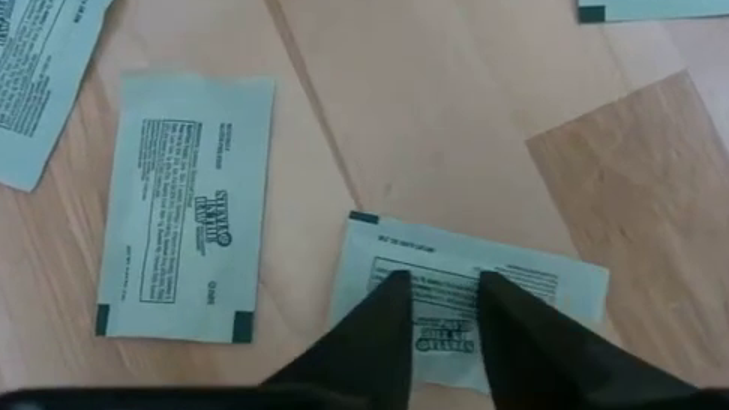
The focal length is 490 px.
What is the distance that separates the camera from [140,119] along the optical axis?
0.121 meters

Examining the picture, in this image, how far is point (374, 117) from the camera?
0.389 ft

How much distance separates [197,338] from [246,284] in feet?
0.053

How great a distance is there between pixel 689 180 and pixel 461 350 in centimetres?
7.0

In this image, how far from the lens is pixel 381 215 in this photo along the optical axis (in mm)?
115

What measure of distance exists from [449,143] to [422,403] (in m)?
0.061

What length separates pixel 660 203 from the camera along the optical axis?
0.113 metres

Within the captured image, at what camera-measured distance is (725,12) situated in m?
0.118

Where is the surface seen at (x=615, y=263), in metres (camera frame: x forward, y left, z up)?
(0.111, -0.060, -0.014)

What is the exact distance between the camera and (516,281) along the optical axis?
0.360 ft

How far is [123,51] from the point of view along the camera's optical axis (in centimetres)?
12.4

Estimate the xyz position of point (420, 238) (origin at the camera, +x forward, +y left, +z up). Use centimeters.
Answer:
(11.3, -1.3, -0.8)

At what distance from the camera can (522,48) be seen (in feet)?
0.392

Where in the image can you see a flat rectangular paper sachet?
(470, 296)

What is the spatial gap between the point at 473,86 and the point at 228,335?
8.3 cm
